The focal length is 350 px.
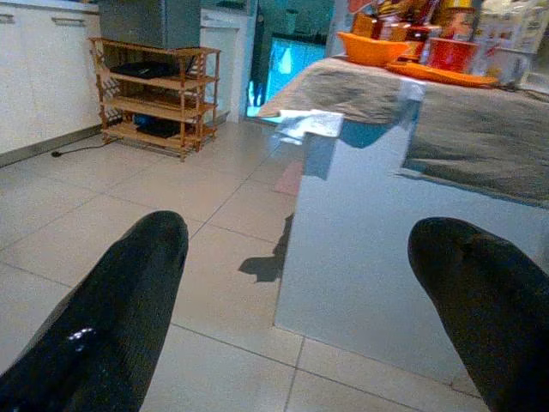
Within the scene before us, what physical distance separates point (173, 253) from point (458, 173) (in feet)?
2.44

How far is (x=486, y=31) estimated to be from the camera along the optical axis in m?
0.92

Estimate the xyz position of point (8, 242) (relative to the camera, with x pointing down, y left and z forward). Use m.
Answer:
(0.142, 0.928, 1.193)

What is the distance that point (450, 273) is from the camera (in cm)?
8.2

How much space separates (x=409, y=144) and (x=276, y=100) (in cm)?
28.8

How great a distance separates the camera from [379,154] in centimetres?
74.9

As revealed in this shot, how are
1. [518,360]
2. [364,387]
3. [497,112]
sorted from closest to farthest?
[518,360] → [497,112] → [364,387]

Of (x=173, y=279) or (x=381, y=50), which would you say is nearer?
(x=173, y=279)

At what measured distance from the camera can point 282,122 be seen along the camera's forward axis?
684 millimetres

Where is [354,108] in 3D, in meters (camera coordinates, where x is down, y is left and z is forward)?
(-0.189, -0.161, 0.701)

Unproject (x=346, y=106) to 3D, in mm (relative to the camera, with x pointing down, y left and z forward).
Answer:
(-193, -146, 703)

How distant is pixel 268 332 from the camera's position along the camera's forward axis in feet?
3.42

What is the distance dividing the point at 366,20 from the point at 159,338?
1.13 meters

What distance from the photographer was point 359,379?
953mm

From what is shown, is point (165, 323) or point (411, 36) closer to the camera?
point (165, 323)

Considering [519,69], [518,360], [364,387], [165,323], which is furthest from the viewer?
[364,387]

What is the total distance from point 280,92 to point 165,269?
682mm

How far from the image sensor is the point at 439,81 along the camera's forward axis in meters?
0.68

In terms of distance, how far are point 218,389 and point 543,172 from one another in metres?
0.87

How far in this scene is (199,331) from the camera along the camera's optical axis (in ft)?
3.30

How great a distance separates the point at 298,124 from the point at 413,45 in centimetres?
51.2

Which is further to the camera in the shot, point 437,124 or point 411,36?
point 411,36

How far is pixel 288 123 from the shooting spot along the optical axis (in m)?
0.69
